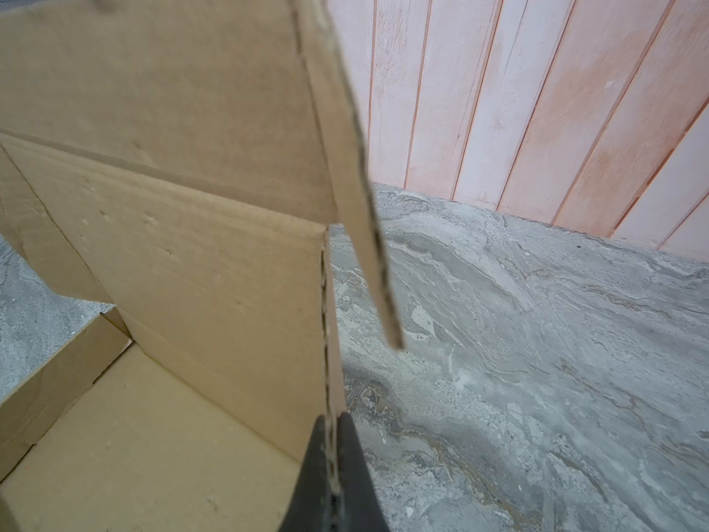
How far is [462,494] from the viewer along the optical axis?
9.34 inches

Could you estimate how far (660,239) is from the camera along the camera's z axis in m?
0.399

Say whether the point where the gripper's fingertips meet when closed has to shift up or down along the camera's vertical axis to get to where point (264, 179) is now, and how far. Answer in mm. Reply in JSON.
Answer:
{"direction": "up", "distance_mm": 68}

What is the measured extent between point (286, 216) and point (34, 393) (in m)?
0.329

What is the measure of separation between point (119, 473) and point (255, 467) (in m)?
0.114

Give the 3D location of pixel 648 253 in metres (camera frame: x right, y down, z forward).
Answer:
(0.357, -0.015, 0.396)

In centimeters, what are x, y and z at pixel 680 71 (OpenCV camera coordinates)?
(30.8, -17.3, 30.8)

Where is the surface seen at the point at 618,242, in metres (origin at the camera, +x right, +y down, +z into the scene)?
(0.335, -0.029, 0.410)

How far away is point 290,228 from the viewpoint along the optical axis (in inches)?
3.10

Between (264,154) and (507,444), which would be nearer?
(264,154)

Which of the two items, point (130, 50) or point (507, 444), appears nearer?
point (130, 50)

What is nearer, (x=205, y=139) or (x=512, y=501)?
(x=205, y=139)

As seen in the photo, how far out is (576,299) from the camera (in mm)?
354

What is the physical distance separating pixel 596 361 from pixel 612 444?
0.070 m

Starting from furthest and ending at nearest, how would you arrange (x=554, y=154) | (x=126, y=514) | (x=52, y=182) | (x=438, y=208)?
(x=438, y=208), (x=554, y=154), (x=126, y=514), (x=52, y=182)

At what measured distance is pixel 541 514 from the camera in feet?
0.760

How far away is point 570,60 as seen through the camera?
1.087 ft

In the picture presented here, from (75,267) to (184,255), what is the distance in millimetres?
180

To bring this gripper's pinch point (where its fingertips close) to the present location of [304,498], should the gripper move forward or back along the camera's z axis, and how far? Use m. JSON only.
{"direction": "back", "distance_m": 0.032}

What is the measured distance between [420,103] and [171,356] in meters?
0.413

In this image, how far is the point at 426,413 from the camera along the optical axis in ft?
0.899

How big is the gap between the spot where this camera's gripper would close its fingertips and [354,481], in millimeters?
29

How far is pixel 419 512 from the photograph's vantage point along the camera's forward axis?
0.229m

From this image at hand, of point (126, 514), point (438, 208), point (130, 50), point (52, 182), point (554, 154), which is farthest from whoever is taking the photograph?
point (438, 208)

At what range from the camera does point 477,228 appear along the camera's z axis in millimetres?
431

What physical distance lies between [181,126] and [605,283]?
17.57 inches

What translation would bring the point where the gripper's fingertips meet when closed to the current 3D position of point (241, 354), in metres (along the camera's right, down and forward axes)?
(-0.053, -0.004, 0.064)
